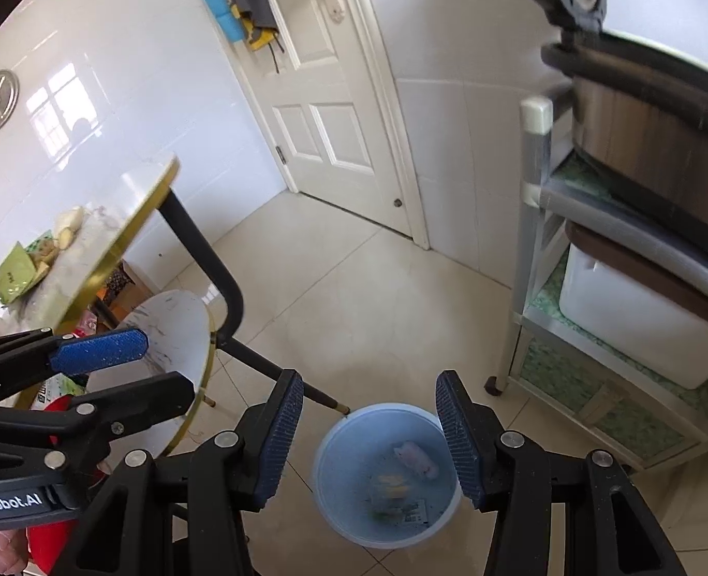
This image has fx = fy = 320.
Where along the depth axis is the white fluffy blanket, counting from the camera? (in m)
Not in view.
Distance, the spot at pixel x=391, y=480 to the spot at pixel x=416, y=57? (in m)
0.924
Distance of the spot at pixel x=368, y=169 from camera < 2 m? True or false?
True.
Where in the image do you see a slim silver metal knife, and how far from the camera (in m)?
Slim silver metal knife not visible.
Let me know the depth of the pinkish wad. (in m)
0.594
